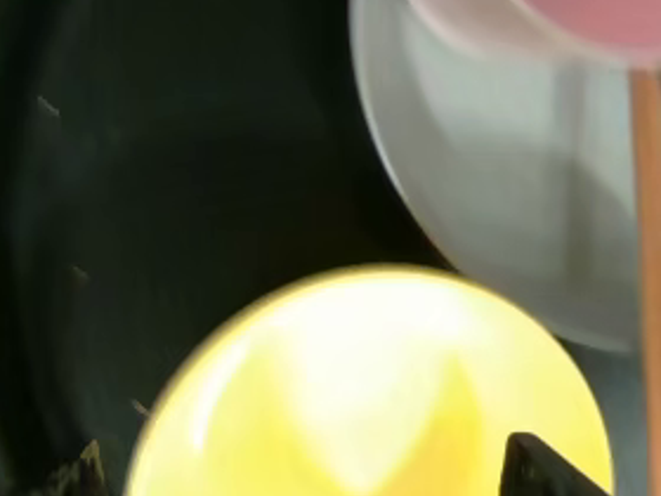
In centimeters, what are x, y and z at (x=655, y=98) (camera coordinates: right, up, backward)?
(9.1, 4.2, -21.4)

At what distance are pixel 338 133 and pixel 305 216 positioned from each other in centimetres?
2.6

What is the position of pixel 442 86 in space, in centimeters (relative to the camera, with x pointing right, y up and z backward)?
(3.2, 4.7, -21.9)

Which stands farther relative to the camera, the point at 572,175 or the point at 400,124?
the point at 572,175

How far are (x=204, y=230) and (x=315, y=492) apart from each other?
84 mm

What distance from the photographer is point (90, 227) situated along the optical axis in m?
0.211

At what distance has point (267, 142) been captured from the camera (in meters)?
0.217

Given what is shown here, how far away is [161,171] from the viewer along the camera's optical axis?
212 millimetres

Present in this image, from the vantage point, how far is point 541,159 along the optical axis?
229 millimetres

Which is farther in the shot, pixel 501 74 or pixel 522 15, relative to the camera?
pixel 501 74

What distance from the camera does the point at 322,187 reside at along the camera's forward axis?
0.727ft

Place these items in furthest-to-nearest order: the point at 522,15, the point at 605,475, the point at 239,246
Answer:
the point at 239,246 > the point at 605,475 > the point at 522,15

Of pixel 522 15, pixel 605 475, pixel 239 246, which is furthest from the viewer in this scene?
pixel 239 246

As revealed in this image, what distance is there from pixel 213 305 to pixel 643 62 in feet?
0.431

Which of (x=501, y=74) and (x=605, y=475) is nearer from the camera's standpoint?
(x=605, y=475)

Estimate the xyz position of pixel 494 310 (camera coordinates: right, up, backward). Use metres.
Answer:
(0.040, -0.015, -0.189)

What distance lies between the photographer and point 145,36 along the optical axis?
0.206 meters

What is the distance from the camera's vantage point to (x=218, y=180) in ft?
0.709

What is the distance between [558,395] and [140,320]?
11.4cm

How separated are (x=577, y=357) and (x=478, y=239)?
53 millimetres

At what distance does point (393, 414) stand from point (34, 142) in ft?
0.421

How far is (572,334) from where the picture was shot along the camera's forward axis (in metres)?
0.224

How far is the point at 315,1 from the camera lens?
0.214 meters
